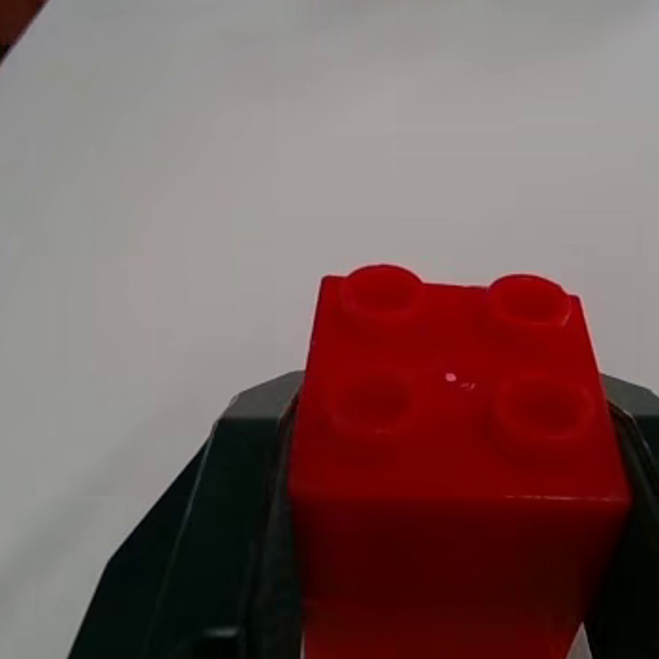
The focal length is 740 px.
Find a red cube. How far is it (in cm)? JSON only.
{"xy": [460, 494], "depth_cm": 6.5}
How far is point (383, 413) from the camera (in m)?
0.071
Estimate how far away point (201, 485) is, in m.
0.063
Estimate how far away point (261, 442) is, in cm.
6.7
